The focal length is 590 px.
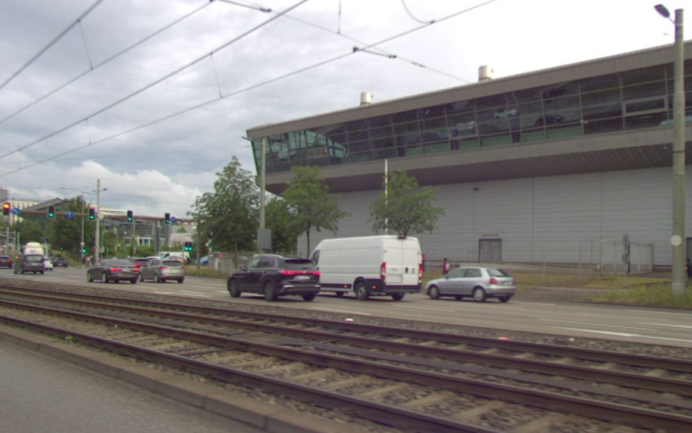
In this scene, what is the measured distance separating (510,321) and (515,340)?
16.1 ft

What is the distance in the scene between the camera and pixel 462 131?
50657 millimetres

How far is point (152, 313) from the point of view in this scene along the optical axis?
18993 mm

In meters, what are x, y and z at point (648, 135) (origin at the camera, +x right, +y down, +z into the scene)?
(21.26, -5.53, 40.52)

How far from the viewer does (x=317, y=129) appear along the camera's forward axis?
6206 cm

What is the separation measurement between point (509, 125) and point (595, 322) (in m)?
34.6

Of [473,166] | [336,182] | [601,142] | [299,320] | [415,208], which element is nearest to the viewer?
[299,320]

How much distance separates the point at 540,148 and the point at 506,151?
2888 mm

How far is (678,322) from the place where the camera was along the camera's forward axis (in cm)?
1559

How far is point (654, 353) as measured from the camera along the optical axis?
854 centimetres

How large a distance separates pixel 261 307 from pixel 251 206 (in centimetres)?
3641

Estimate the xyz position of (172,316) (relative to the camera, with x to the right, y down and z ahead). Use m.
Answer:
(-4.94, 2.79, 17.29)

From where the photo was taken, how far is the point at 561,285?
34.8 meters

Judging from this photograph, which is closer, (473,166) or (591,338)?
(591,338)

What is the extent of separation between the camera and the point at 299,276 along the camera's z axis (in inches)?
777

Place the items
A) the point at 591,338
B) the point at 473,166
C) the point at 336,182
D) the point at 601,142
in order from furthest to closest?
the point at 336,182
the point at 473,166
the point at 601,142
the point at 591,338

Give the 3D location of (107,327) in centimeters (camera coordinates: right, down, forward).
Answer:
(-531, 242, 1361)

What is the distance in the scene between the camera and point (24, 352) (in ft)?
31.2

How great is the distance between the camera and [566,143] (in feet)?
146

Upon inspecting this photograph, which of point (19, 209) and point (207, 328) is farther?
point (19, 209)

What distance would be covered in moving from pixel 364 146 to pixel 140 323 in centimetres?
4555

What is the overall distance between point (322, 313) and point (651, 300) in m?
14.5

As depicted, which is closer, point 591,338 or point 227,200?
point 591,338
